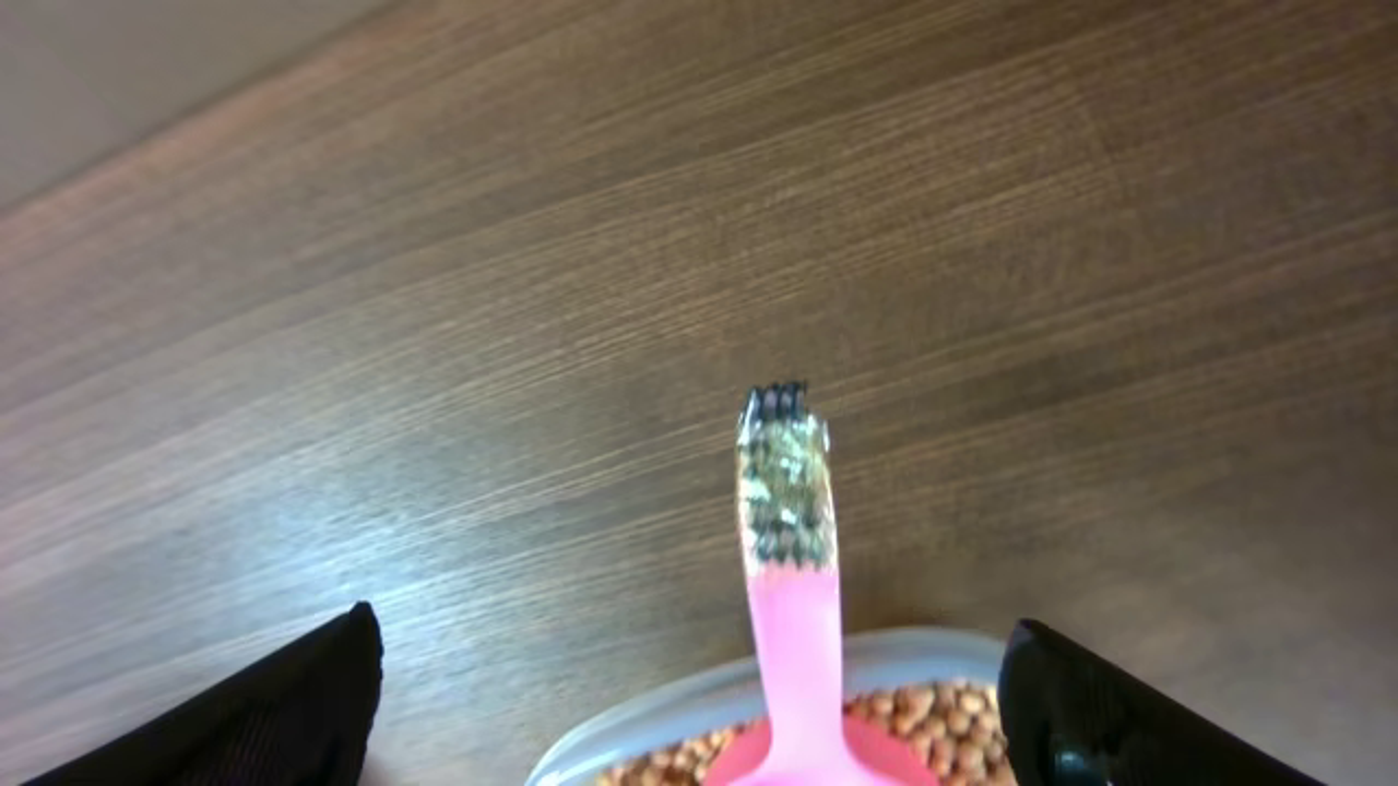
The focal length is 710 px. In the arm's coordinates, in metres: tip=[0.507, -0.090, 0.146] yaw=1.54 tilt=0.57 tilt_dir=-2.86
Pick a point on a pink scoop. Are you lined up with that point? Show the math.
Pink scoop: at (809, 749)
Where the gripper would land: (749, 575)
Error right in the image: about 0.013 m
Error up in the image: about -0.043 m
Image right, in the arm's axes = (cos(yaw), sin(yaw)) = (cos(1.54), sin(1.54)) = (0.031, 1.000)
Image up, in the arm's axes = (-sin(yaw), cos(yaw)) = (-1.000, 0.031)
Move = error right * image right + error up * image up = 0.013 * (0.031, 1.000) + (-0.043) * (-1.000, 0.031) = (0.043, 0.012) m
Goal = tip + move = (0.507, -0.090) + (0.043, 0.012) = (0.550, -0.078) m
Distance to move = sqrt(0.043^2 + 0.012^2) = 0.045 m
Lined up (within 0.02 m)? 0.045 >= 0.02, so no
